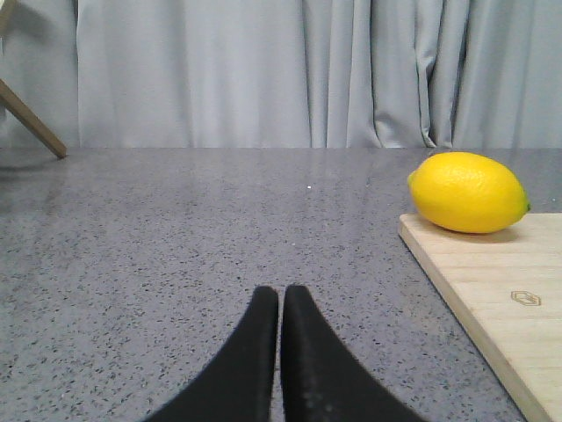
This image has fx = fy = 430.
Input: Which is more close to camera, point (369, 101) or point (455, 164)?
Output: Point (455, 164) is the nearer one.
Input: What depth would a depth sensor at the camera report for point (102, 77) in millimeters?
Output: Roughly 664 mm from the viewpoint.
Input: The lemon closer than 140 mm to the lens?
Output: No
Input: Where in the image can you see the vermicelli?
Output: I can't find the vermicelli in this picture.
